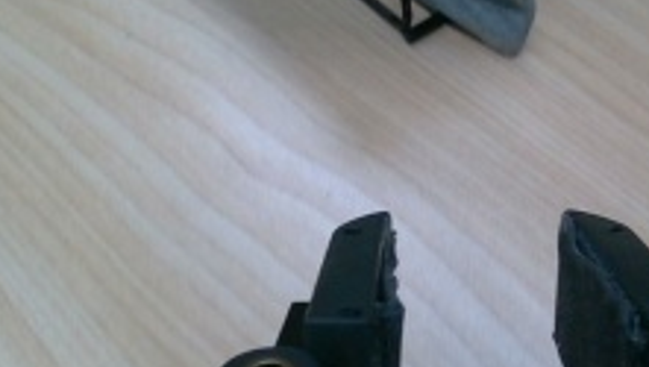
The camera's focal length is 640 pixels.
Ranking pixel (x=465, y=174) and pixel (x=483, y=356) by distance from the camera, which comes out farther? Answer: pixel (x=465, y=174)
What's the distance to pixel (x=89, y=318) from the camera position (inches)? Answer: 6.6
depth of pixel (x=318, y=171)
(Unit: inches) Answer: 7.6
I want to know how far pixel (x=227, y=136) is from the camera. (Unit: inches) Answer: 7.9
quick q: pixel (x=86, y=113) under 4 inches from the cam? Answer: Nope
